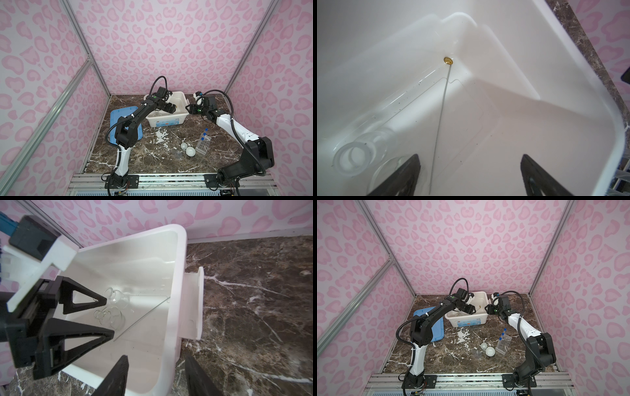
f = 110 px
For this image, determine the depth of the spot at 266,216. 0.281 m or so.
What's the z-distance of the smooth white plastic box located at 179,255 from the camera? Close to 0.153 m.
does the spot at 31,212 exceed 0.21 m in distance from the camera Yes.
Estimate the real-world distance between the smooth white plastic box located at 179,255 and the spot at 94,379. ~0.185 m
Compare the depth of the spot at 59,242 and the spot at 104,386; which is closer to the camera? That would be the spot at 104,386.
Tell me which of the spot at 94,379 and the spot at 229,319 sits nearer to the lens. The spot at 94,379, it seems.
